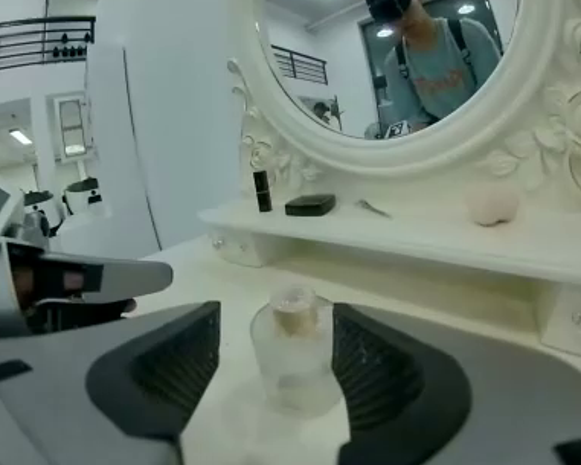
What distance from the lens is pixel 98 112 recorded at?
1024 mm

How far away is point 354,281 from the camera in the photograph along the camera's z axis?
1.074 feet

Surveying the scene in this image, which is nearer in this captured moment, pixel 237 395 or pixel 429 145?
pixel 237 395

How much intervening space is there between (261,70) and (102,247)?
1535 millimetres

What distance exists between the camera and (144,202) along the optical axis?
1.376 m

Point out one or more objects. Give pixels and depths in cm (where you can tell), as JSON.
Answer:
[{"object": "small container", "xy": [296, 357]}, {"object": "oval mirror", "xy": [389, 9]}, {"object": "dark lipstick", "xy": [263, 189], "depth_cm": 39.0}, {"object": "raised shelf", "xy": [511, 244]}, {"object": "flat black case", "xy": [311, 205], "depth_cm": 33.4}]

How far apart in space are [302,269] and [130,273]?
27.3 cm

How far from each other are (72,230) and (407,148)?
172.7 cm

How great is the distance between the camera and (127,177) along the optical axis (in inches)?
49.48

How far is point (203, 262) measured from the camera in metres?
0.462

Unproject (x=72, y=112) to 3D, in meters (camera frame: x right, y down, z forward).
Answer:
(-2.110, -1.077, 1.469)

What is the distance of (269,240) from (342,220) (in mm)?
147

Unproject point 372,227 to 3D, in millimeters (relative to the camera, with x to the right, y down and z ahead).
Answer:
(95, -4, 264)

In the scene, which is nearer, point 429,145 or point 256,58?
point 429,145

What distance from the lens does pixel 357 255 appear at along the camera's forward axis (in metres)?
0.374

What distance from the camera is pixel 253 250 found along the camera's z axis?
392 millimetres

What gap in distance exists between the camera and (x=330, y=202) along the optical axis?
1.138ft

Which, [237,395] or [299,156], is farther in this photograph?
[299,156]
